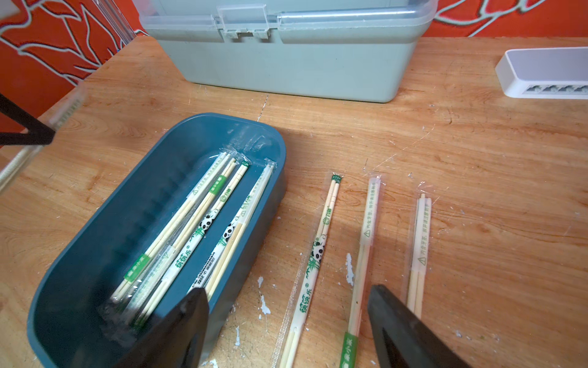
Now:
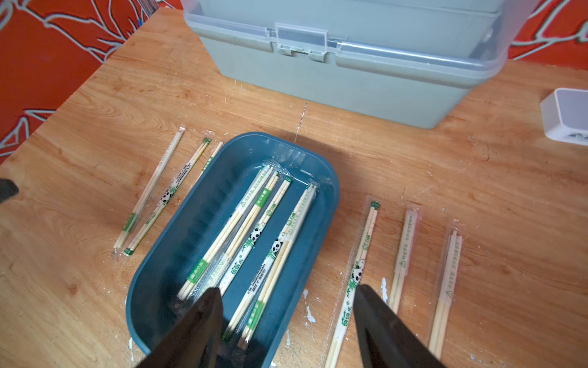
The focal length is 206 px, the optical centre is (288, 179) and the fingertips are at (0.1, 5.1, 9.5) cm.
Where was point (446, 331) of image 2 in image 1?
[423, 305]
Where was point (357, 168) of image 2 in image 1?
[317, 147]
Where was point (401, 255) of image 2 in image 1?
[366, 225]
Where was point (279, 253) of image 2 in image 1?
[231, 238]
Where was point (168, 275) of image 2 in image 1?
[103, 276]
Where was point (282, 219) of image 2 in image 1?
[237, 203]
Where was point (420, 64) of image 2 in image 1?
[356, 23]
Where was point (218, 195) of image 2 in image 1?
[168, 185]
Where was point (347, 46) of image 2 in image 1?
[287, 18]
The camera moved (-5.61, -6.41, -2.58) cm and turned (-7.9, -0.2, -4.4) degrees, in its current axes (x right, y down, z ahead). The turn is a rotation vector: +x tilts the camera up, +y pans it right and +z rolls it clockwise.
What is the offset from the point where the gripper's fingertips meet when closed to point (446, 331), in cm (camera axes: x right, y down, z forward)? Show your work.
In image 1: (423, 305)
Lens distortion: small, but non-square pixels can throw off triangulation
Estimated depth ≈ 21.9 cm
Right of the camera ≈ 16.9 cm
Down from the camera ≈ 15.1 cm
Offset = (right, down, depth) − fingertips = (16.9, 15.1, 21.9) − (0.1, 5.1, 9.5) = (16.8, 10.0, 12.4) cm
If I closed now, would that point be between the fingertips? no
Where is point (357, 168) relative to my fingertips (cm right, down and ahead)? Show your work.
In image 1: (317, 147)
Lens distortion: small
Without the rotation = (317, 147) rotated by (7.9, 0.2, 4.4) degrees = (322, 120)
Parallax in y = 120 − 168 = -48 px
Pixels from centre = 120 − 179 = -59 px
Depth = (focal length × move down − pixels from centre × move ahead) ÷ parallax = (206 × (-6.41) − (-59) × (-2.58)) ÷ (-48) = (-1320.46 − 152.22) ÷ (-48) = -1472.68 ÷ (-48) = 30.7 cm
Right of the camera = (x − centre x) × depth ÷ focal length = (357 − 288) × 30.7 ÷ 206 = 10.3 cm
Down from the camera = (y − centre y) × depth ÷ focal length = (168 − 179) × 30.7 ÷ 206 = -1.6 cm
Offset = (right, down, depth) − fingertips = (10.3, -1.6, 30.7) − (0.1, 5.1, 9.5) = (10.2, -6.7, 21.2) cm
If I closed now, would that point be between the fingertips? no
